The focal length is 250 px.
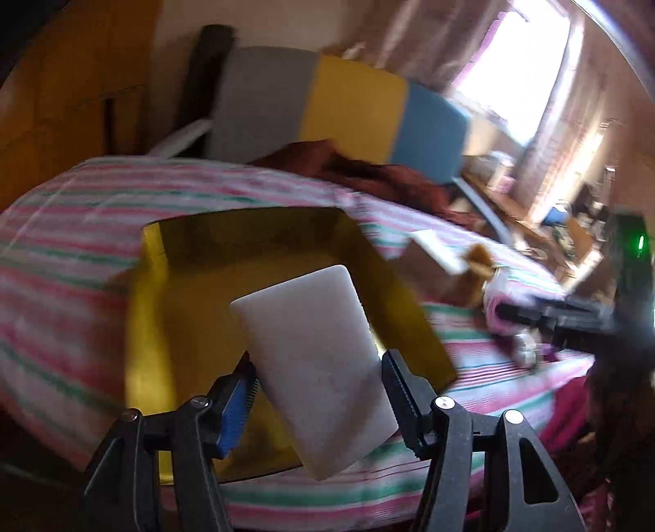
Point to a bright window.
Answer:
[516, 77]

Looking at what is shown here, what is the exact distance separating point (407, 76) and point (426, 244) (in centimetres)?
108.0

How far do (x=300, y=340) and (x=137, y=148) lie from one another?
1.463 m

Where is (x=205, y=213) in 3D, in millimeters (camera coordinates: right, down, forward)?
(-144, -90, 281)

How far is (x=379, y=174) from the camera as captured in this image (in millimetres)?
634

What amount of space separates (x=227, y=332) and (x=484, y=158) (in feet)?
5.359

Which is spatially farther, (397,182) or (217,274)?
(397,182)

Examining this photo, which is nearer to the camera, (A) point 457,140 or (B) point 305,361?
(B) point 305,361

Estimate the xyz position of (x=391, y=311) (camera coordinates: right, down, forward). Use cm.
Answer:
(8.3, 3.0, 29.2)

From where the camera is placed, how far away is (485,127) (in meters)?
1.083

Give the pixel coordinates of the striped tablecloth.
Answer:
(61, 254)

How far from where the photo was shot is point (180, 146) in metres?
0.615

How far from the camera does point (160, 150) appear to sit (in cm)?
52.9

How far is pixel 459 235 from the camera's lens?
0.540m

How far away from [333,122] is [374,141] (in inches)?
7.53

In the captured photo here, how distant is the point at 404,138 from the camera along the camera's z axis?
906mm

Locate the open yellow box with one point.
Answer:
[147, 310]

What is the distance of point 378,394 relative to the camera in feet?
0.363

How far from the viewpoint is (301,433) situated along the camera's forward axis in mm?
97

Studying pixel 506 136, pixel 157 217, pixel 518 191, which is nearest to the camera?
pixel 157 217

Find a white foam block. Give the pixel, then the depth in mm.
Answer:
(315, 364), 104 mm
